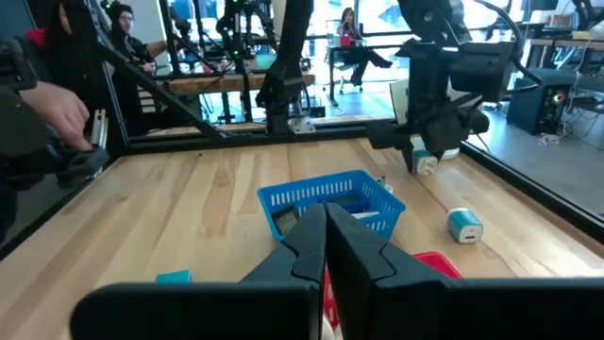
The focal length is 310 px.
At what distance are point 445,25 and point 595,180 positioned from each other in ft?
8.482

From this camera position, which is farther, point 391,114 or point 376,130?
point 391,114

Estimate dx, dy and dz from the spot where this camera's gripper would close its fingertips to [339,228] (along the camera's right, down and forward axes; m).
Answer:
(0.000, -0.002, -0.025)

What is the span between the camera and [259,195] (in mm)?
386

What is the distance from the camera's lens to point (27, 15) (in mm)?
2872

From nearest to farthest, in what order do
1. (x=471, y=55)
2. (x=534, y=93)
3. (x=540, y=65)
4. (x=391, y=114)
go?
(x=471, y=55) < (x=391, y=114) < (x=534, y=93) < (x=540, y=65)

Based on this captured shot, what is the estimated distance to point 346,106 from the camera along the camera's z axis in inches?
134.82

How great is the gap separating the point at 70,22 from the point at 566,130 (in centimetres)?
382.7

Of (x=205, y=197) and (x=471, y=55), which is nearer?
(x=471, y=55)

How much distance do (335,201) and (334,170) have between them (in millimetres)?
155

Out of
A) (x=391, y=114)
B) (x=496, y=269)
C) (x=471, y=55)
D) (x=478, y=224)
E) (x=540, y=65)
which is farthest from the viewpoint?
(x=540, y=65)

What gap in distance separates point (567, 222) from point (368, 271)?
48.3cm

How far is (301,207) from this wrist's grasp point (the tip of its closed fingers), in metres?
0.311

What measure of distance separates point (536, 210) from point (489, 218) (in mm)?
78

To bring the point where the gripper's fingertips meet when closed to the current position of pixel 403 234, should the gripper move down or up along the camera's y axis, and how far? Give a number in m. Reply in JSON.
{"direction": "down", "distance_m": 0.069}

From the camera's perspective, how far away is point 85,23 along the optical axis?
0.576m

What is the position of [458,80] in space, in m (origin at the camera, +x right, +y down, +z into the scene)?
(0.214, -0.117, 0.413)

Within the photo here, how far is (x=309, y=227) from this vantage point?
8.5cm

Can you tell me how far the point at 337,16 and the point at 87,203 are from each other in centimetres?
391.9

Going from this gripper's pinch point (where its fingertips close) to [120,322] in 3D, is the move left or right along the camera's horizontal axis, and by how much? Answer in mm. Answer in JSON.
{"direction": "left", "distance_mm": 31}

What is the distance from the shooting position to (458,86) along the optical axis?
416 millimetres

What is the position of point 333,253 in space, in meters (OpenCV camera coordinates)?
(0.010, 0.025, 0.089)

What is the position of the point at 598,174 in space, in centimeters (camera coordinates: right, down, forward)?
(218.5, 5.4, 222.7)

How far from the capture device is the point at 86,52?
1.951ft

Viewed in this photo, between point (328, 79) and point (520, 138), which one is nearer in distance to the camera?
point (520, 138)

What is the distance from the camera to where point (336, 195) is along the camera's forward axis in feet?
1.415

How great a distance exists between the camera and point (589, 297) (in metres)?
0.034
